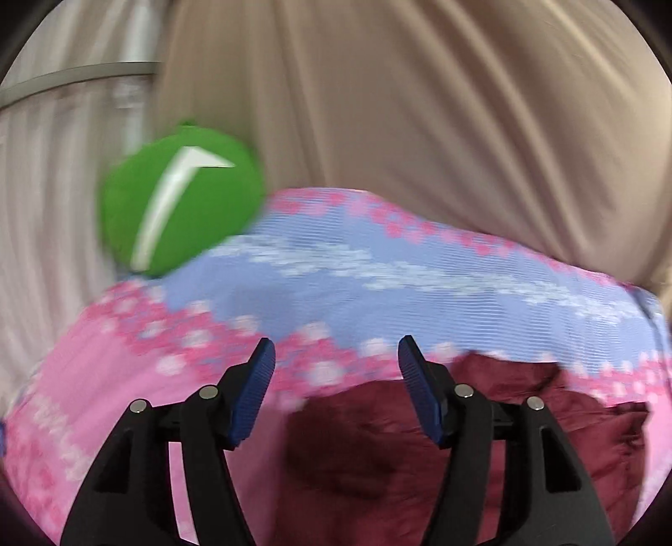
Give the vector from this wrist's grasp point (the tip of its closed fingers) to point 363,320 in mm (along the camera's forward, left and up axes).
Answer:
(234, -41, -32)

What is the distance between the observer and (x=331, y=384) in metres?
0.29

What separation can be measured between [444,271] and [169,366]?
1.542 feet

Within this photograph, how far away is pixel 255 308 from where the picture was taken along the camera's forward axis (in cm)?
37.4

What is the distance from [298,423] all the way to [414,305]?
25.0 centimetres

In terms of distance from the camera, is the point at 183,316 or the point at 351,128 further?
the point at 351,128

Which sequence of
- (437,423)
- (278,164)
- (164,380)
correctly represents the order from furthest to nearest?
(278,164)
(164,380)
(437,423)

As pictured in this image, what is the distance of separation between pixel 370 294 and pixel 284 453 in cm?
26.3

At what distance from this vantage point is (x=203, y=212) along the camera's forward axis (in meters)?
0.44

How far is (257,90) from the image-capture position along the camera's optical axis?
410mm

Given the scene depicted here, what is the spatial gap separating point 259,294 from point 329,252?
0.14 meters

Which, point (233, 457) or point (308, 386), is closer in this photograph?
point (233, 457)

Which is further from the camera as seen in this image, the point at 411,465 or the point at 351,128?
the point at 351,128

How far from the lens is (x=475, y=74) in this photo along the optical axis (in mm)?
276

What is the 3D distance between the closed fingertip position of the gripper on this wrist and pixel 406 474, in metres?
0.16

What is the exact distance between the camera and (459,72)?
0.936 ft

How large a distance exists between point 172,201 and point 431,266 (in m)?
0.50

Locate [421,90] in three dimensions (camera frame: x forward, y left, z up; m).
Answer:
(0.335, -0.144, 0.307)

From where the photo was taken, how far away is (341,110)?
0.41 meters

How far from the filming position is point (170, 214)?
0.40m

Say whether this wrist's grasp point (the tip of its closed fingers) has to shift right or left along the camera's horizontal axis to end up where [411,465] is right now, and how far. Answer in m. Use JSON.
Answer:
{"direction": "right", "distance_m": 0.068}

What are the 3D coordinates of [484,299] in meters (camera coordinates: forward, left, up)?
(0.379, -0.249, -0.043)

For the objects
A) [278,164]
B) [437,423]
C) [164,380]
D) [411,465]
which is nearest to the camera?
[437,423]

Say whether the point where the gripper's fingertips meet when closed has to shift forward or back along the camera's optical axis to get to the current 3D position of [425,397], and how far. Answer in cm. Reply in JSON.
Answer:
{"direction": "back", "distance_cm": 5.2}

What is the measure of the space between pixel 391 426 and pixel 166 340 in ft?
1.07

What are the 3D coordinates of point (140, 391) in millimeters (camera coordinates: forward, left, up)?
(239, 255, -154)

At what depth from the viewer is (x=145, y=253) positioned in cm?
39.9
